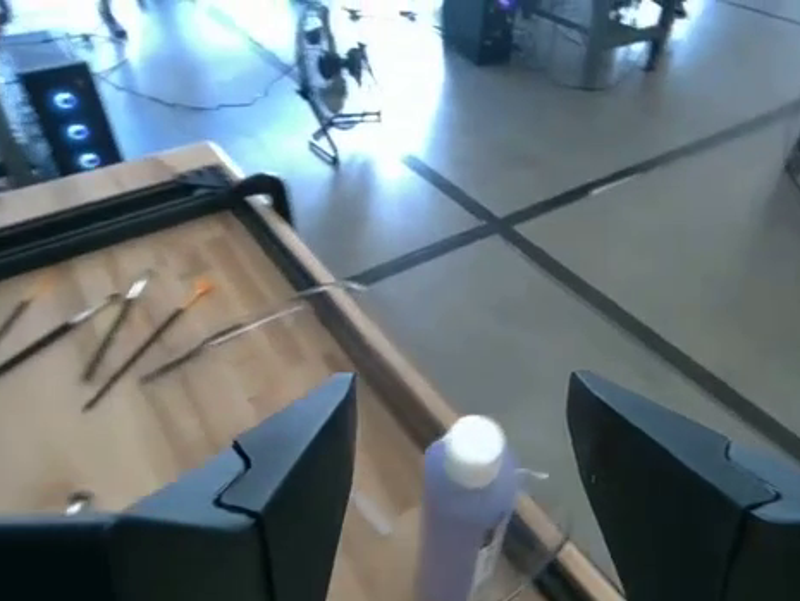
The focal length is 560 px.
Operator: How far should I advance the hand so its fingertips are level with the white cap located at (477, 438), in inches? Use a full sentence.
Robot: Ignoring sideways offset, the white cap located at (477, 438) is ahead of the fingertips along the gripper's pointing direction by 5.2 inches.
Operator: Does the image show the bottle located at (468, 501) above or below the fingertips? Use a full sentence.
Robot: The bottle located at (468, 501) appears below the fingertips in the image.
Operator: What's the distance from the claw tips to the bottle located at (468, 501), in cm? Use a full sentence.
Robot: The separation between the fingertips and the bottle located at (468, 501) measures 17.8 centimeters.
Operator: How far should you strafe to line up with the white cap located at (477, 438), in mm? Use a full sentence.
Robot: In the left-right direction, the white cap located at (477, 438) is displaced from the claw by 17 millimeters right.
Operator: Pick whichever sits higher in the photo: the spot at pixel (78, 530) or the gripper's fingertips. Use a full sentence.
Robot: The gripper's fingertips are higher in the photo.
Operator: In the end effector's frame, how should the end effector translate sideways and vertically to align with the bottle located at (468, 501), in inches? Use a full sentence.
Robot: The alignment correction needed for the bottle located at (468, 501) in the end effector's frame is 0.5 inches right and 5.0 inches down.
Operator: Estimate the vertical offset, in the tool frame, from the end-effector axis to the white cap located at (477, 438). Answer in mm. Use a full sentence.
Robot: The gripper's vertical error to the white cap located at (477, 438), expressed in its own frame, is 99 millimeters down.
